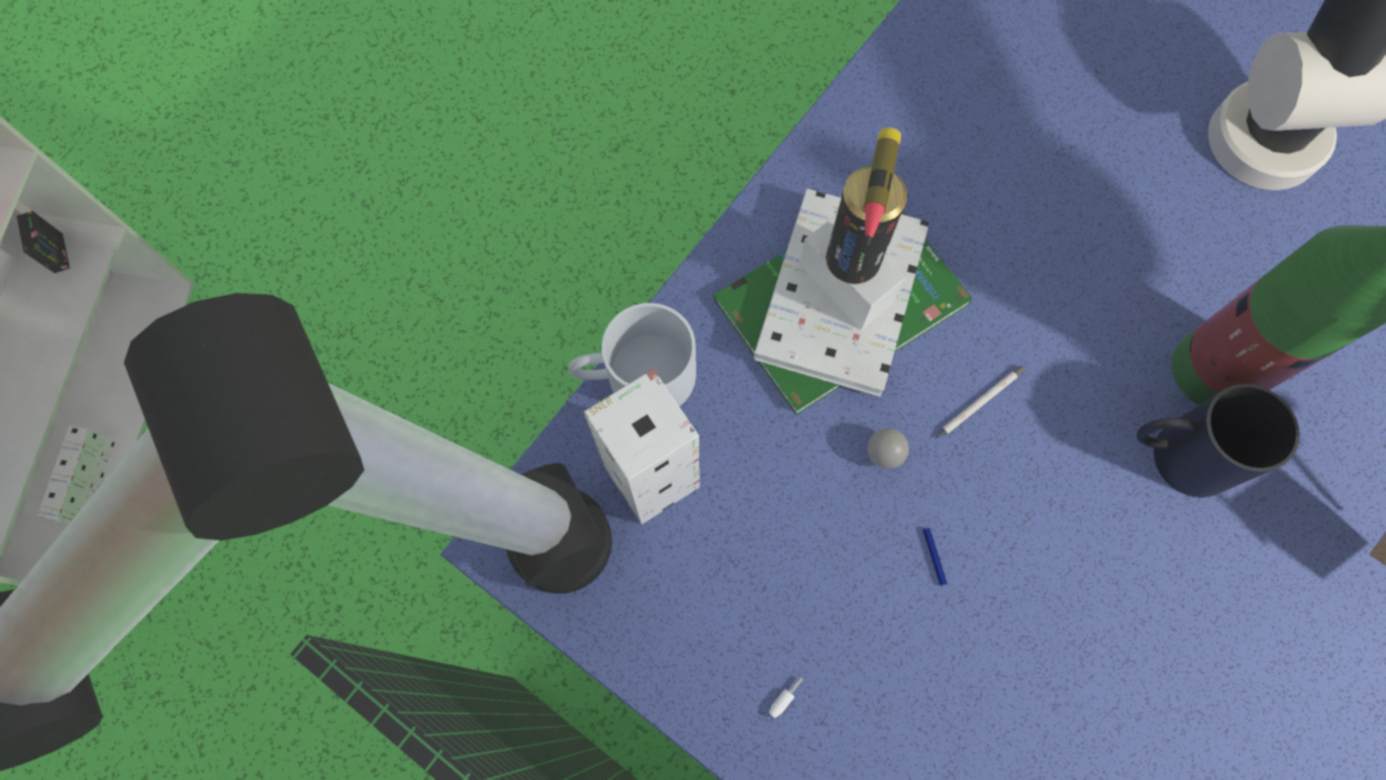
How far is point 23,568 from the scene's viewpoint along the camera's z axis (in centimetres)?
182.3

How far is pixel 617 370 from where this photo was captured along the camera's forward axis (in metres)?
1.03

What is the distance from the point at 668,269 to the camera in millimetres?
2005

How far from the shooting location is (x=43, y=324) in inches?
67.08

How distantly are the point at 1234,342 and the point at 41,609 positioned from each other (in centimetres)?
92.5

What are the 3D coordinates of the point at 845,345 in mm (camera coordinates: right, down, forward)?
(152, -44, 1000)

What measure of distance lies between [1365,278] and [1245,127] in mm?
372

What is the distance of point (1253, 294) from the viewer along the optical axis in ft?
2.88

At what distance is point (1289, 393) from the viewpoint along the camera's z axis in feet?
3.34

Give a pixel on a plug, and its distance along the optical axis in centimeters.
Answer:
(784,700), 91.8 centimeters

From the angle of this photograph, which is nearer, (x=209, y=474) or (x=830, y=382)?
(x=209, y=474)

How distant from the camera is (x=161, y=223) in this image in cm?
204.7

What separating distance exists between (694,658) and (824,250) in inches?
15.99

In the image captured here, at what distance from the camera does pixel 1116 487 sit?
3.242 ft

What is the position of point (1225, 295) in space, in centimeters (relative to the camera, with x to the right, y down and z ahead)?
(55.7, -9.9, 105.0)

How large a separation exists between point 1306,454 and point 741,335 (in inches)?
22.60

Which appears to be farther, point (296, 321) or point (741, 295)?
point (741, 295)

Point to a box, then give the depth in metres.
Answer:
[646, 445], 0.806 metres

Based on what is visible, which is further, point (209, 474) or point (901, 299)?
point (901, 299)
